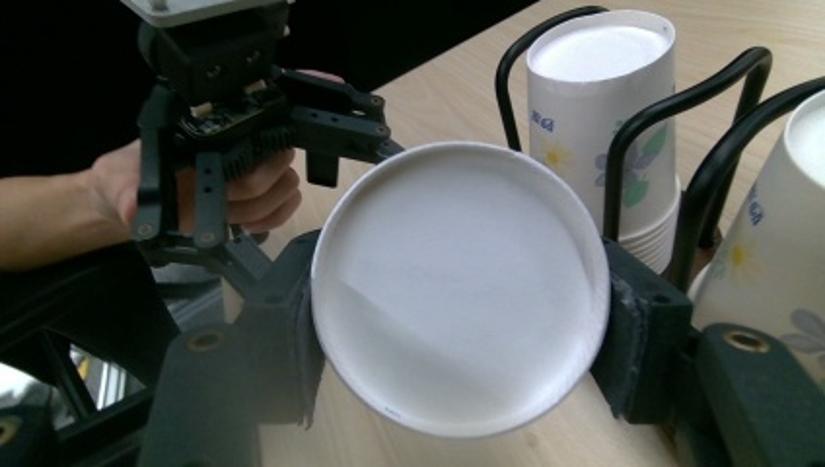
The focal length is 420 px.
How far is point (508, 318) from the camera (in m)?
0.076
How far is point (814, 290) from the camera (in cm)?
10.1
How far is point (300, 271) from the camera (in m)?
0.079
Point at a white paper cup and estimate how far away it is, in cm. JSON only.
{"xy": [462, 277], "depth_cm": 7.7}
